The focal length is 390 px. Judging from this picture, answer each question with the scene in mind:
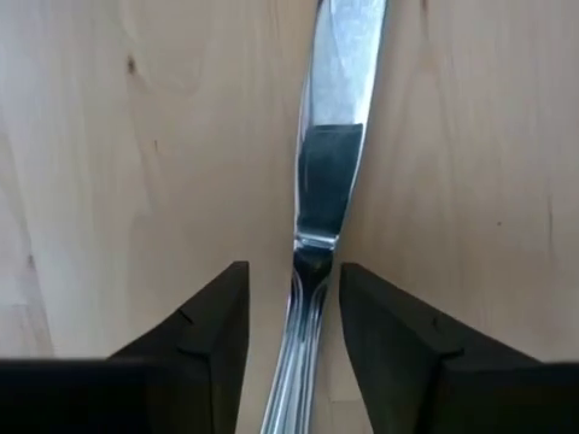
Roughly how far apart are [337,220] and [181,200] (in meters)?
0.05

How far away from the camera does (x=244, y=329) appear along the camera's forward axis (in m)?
0.09

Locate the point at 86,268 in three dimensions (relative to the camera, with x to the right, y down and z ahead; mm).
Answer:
(-69, 17, 127)

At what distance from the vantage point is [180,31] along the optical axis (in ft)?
0.38

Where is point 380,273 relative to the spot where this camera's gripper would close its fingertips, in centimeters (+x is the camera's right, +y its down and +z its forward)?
(2.3, -0.2, 0.2)

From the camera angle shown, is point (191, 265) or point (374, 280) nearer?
point (374, 280)

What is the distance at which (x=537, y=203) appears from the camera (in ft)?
0.36

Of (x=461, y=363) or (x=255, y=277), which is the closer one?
(x=461, y=363)

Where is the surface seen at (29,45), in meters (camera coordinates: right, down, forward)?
(-0.085, -0.056, 0.121)

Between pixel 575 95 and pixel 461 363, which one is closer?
pixel 461 363

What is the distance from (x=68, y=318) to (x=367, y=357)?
0.10 metres

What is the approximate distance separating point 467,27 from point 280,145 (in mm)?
58

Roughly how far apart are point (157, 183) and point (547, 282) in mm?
115

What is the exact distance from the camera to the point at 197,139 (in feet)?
0.39

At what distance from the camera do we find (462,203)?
0.11 meters

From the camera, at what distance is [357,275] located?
0.314 feet

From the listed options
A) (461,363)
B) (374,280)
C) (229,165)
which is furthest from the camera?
(229,165)

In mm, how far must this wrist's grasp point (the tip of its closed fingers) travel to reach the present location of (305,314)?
10

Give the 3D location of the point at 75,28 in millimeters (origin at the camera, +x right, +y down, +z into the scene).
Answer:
(-68, -60, 119)

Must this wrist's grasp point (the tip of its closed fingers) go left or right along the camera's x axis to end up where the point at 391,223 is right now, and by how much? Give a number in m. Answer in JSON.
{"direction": "right", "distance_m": 0.026}

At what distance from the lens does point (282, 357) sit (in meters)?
0.11

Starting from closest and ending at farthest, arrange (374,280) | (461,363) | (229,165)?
(461,363) < (374,280) < (229,165)

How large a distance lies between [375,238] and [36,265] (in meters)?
0.11

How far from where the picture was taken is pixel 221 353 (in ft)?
0.21

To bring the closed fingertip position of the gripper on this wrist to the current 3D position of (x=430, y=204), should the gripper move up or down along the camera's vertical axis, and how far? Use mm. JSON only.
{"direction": "up", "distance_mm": 21}

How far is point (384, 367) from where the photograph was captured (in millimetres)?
80

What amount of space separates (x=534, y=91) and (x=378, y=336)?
77 mm
